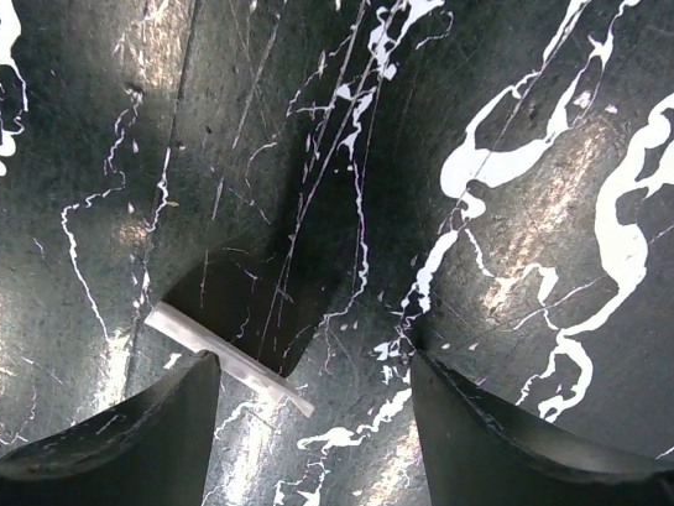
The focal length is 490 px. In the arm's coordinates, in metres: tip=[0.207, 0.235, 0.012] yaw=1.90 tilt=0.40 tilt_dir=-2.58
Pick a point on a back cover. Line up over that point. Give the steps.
Back cover: at (229, 361)
Going straight down, the gripper lands at: (318, 356)
Gap right in the picture ≈ -0.029 m
Gap up in the picture ≈ -0.001 m
Picture right, in the arm's axes = (cos(yaw), sin(yaw)) = (cos(1.90), sin(1.90)) = (-0.323, 0.946)
Picture up, in the arm's axes = (-sin(yaw), cos(yaw)) = (-0.946, -0.323)
Move = gap right · picture right + gap up · picture up = -0.029 · (-0.323, 0.946) + (-0.001) · (-0.946, -0.323) = (0.010, -0.027) m
Goal = tip + move = (0.207, 0.235) + (0.010, -0.027) = (0.217, 0.208) m
Length of the move = √(0.010² + (-0.027)²) = 0.029 m
Lined up to begin with (within 0.02 m)? 0.029 ≥ 0.02, so no
